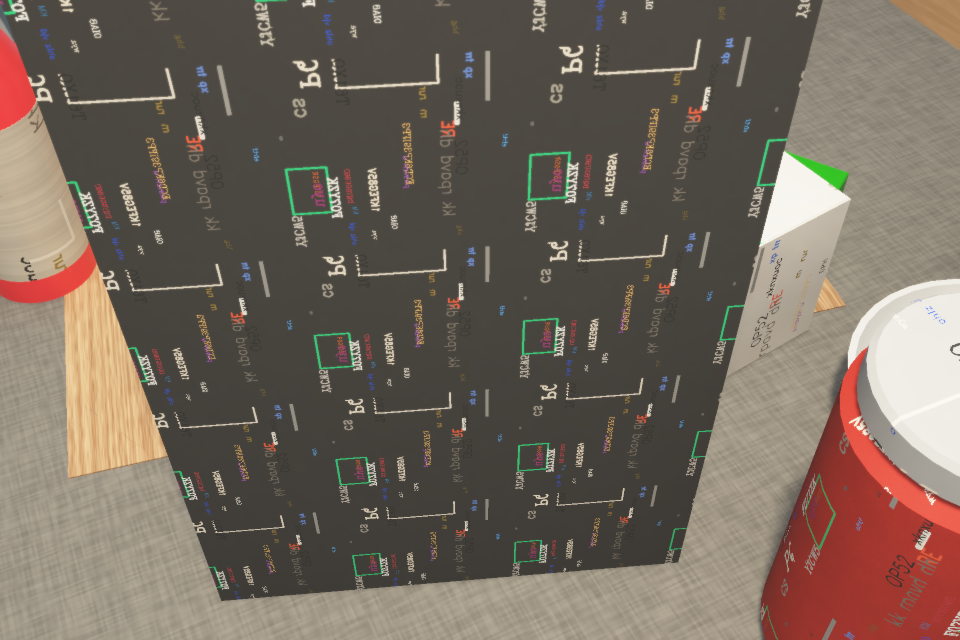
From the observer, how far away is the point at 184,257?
0.284 meters

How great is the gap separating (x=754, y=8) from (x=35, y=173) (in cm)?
35.7

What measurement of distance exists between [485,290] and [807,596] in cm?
15.7

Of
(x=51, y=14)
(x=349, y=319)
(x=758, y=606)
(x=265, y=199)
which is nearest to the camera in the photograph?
(x=51, y=14)

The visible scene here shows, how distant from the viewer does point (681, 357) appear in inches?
13.12

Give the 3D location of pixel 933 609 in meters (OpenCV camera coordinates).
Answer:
(0.134, 0.085, 0.313)

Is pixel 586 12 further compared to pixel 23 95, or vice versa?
pixel 23 95

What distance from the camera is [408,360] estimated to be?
0.322 m

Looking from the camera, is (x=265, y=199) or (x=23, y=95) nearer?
(x=265, y=199)

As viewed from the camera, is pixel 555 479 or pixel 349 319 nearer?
pixel 349 319

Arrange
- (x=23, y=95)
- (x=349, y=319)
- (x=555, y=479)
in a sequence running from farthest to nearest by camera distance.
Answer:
(x=23, y=95) → (x=555, y=479) → (x=349, y=319)

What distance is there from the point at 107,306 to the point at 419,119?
32.0cm

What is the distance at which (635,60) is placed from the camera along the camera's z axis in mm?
252

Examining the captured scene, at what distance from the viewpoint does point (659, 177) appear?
0.279 metres

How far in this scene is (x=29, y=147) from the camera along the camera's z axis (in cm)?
47.4

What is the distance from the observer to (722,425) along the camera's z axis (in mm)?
475

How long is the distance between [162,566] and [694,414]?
0.223 meters

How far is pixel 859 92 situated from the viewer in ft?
2.131

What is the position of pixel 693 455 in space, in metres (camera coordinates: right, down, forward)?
(0.075, 0.048, 0.373)

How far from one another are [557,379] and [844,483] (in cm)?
9.1

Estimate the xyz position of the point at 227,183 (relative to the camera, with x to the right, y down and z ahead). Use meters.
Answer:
(-0.064, -0.034, 0.267)

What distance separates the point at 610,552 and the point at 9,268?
12.40 inches

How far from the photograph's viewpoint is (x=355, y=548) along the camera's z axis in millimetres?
397
